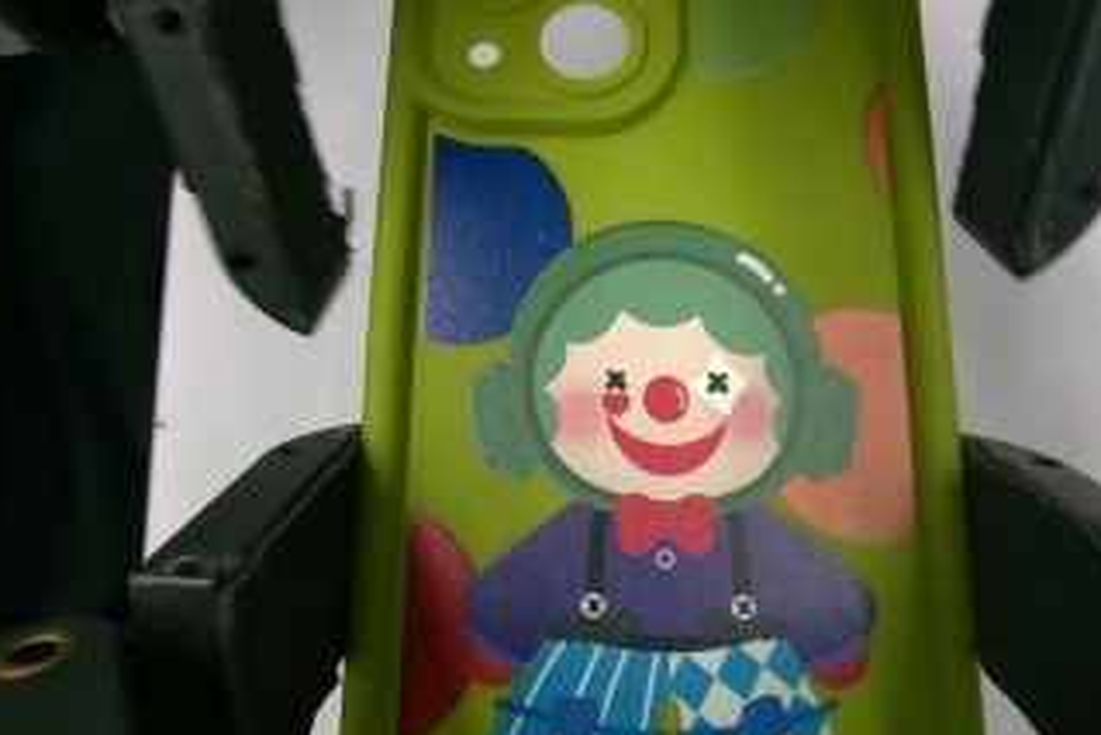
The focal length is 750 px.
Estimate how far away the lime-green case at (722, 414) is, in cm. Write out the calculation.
Physical size ~ 6.5 cm
Opposite edges: (367, 414), (954, 414)
Size in pixels = 954 - 367 = 587 px
Distance from the camera = focal length * physical size / size in pixels = 750 * 6.5 / 587 = 8.3 cm
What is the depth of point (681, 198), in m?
0.089
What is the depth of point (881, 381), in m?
0.084
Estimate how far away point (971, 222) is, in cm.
9.4
